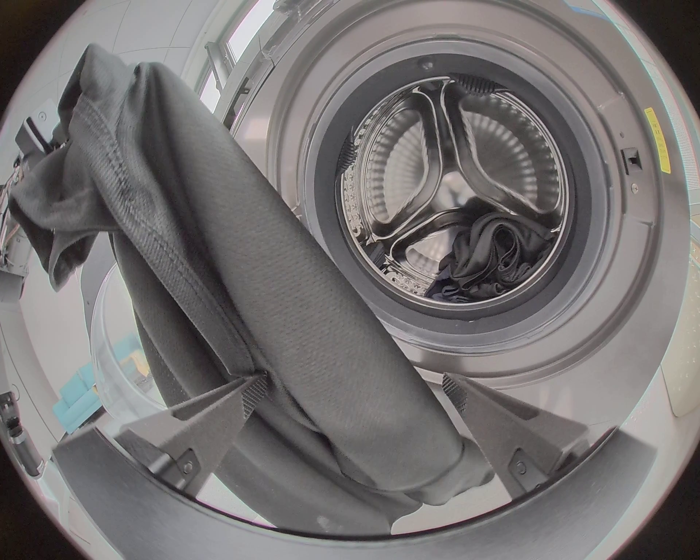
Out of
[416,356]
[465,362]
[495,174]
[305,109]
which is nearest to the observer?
[305,109]

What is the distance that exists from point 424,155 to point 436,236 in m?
0.191

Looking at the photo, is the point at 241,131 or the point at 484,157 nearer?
the point at 241,131

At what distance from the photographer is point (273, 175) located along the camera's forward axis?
9.58 inches

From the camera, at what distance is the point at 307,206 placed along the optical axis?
0.775ft

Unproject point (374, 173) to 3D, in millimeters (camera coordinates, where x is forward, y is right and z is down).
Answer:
(466, 62, -281)

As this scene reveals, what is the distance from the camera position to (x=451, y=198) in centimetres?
36.3

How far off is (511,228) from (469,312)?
0.407 feet

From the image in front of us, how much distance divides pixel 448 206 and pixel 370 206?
0.216 meters

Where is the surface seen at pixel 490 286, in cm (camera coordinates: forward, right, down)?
(22.3, 19.0, 1.1)

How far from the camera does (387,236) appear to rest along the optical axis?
20.52 inches

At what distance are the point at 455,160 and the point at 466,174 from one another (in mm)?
36

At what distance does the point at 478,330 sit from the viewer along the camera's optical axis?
190 mm

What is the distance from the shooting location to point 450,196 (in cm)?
36.2

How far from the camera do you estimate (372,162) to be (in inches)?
17.85

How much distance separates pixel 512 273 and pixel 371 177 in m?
0.414

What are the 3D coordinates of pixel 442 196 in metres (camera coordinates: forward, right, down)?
(0.372, 0.200, -0.179)

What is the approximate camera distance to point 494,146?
27.2cm

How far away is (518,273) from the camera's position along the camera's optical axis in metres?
0.192

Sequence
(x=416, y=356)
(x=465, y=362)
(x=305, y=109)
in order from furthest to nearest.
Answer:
(x=416, y=356)
(x=465, y=362)
(x=305, y=109)

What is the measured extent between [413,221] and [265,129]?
0.373 m

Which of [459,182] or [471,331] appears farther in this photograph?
[459,182]

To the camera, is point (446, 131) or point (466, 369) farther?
point (446, 131)
